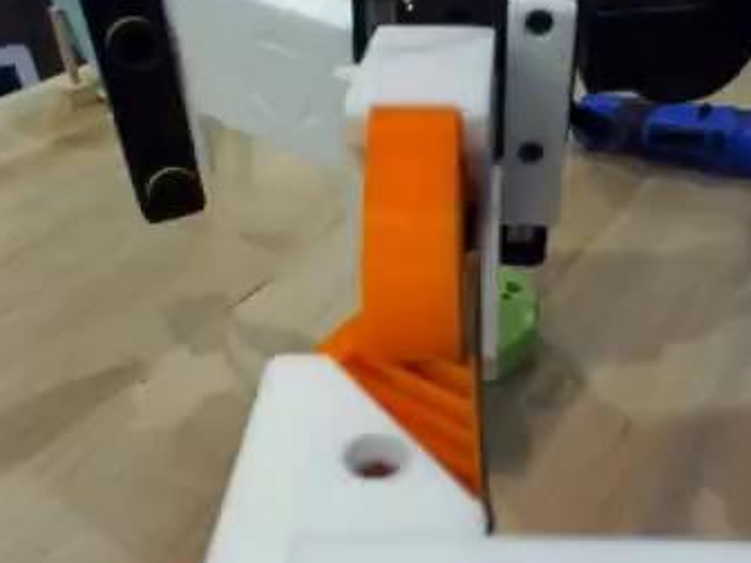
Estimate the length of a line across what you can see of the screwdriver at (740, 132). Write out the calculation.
Real size ≈ 4.5 cm
Edge pixels: (735, 176), (743, 109)
Apparent size = √((743 − 735)² + (176 − 109)²) = 67 px
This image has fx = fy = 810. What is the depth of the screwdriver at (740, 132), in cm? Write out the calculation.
Depth = focal length × real size ÷ apparent size = 810 × 4.5 ÷ 67 = 54.4 cm
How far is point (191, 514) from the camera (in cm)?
33.3
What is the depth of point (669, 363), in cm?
41.8
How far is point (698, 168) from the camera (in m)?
0.577
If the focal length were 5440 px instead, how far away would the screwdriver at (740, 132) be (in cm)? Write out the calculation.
Depth = focal length × real size ÷ apparent size = 5440 × 4.5 ÷ 67 = 365.4 cm
